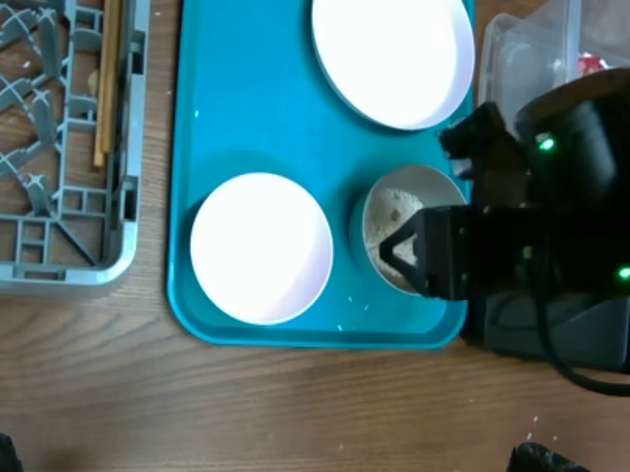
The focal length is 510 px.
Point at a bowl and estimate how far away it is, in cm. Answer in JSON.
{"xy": [260, 239], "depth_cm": 43.1}
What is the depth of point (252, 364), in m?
0.449
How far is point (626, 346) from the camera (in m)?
0.607
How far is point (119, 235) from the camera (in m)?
0.320
